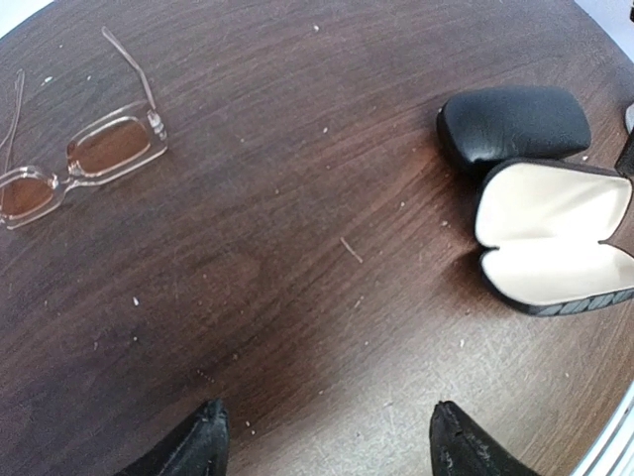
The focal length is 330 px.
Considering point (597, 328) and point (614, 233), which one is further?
point (614, 233)

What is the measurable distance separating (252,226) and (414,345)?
0.382 ft

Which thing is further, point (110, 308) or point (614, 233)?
point (614, 233)

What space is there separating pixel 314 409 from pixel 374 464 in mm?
50

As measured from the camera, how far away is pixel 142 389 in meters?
0.158

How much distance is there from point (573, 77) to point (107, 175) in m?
0.463

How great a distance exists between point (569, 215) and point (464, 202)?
0.264 feet

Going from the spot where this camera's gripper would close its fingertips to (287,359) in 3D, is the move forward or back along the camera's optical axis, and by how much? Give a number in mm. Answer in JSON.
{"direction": "forward", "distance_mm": 80}

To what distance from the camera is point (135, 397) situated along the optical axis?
0.513 ft

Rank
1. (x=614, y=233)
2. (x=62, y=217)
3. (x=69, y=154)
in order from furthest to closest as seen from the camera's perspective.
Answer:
(x=614, y=233)
(x=62, y=217)
(x=69, y=154)

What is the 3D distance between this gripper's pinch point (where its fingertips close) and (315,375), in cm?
8.1

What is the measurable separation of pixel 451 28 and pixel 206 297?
1.057 feet

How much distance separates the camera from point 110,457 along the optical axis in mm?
143

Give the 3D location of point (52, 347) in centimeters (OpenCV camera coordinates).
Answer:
(-17.3, 6.3, 15.5)

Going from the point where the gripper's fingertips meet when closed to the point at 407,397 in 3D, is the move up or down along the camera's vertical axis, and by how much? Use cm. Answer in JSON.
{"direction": "down", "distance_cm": 3.2}

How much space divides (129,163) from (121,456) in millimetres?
183

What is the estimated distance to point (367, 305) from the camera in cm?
18.5

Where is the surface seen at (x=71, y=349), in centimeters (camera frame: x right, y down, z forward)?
(-15.6, 6.2, 15.8)

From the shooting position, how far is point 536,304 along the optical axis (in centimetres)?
15.0

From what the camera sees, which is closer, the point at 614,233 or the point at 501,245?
the point at 501,245

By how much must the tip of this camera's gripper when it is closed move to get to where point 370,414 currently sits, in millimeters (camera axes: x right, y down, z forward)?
(24, 39, 76)

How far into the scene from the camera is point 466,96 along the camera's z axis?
20.1cm

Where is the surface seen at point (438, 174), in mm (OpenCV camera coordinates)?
(76, -50, 214)

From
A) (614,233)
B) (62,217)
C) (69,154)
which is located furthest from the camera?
(614,233)

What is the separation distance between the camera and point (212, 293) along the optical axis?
0.178m

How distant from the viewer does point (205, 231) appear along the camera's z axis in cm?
18.7

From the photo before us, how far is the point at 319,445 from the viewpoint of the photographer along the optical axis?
0.530 feet
